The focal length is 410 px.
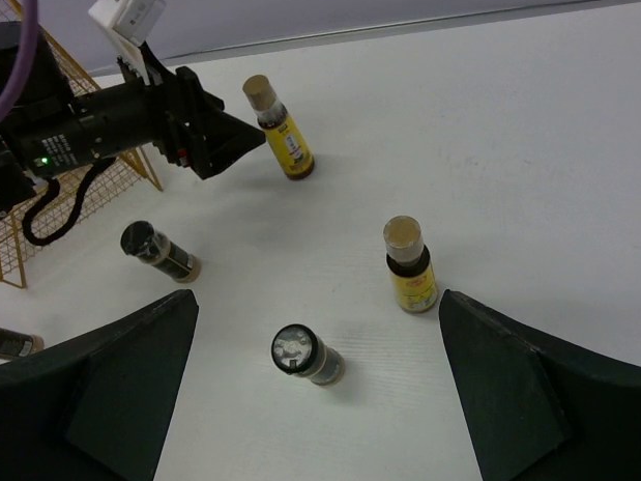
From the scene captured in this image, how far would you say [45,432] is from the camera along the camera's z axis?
6.8cm

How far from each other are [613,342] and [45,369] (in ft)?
1.424

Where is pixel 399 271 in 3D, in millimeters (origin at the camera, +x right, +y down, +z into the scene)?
(65, 25, 339)

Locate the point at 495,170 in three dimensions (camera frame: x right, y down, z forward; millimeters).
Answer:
(201, -80, 469)

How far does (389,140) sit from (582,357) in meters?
0.473

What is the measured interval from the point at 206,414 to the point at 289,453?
103 mm

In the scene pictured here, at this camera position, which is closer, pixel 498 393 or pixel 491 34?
pixel 498 393

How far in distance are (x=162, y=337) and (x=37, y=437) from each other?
0.166 ft

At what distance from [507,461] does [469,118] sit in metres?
0.483

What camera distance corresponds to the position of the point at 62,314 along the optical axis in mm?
553

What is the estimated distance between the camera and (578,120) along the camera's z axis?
1.535ft

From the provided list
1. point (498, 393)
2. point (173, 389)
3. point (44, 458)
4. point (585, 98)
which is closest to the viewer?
point (44, 458)

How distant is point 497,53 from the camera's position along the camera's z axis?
542mm

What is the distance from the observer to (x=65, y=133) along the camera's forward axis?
0.327 m

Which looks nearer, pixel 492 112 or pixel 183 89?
pixel 183 89

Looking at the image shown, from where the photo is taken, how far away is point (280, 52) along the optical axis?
665 millimetres

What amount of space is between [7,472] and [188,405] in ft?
1.383

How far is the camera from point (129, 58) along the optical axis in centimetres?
33.1

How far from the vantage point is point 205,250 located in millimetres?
533

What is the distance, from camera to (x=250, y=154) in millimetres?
585

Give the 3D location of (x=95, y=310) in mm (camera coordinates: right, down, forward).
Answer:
(-302, 94, 540)

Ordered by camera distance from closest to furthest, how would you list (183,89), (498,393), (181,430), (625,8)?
1. (498,393)
2. (183,89)
3. (181,430)
4. (625,8)
